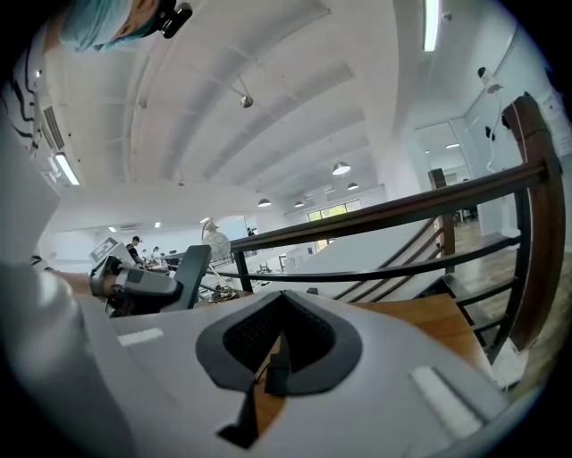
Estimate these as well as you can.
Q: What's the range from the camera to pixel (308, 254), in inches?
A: 299.6 in.
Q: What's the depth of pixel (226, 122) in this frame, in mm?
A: 2888 mm.
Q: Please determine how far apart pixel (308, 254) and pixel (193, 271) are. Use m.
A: 7.744 m.
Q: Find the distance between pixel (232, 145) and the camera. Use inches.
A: 151.3 in.
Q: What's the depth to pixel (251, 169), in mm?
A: 5399 mm.
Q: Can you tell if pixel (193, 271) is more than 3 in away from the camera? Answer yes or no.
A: Yes.
